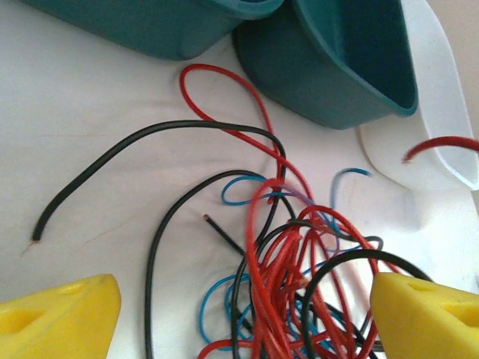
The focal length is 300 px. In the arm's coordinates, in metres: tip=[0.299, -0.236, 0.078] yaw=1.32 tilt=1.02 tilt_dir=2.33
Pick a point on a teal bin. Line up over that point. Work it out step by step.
Teal bin: pixel (330, 59)
Going straight down, the gripper lands at: (159, 288)
Offset right in the image ≈ 0.058 m
Offset up in the image ≈ 0.120 m
Image right, in the arm's axes = (cos(yaw), sin(yaw)) = (cos(1.32), sin(1.32)) = (0.248, 0.969)
Image up, in the arm's axes = (-sin(yaw), cos(yaw)) = (-0.969, 0.248)
Move = offset right × image right + offset up × image up = 0.058 × (0.248, 0.969) + 0.120 × (-0.969, 0.248) = (-0.102, 0.086) m
Target = tip + move = (0.299, -0.236) + (-0.102, 0.086) = (0.197, -0.150) m
Distance to move = √((-0.102)² + 0.086²) = 0.133 m
Lined up before the move (within 0.02 m)? 0.133 ≥ 0.02, so no
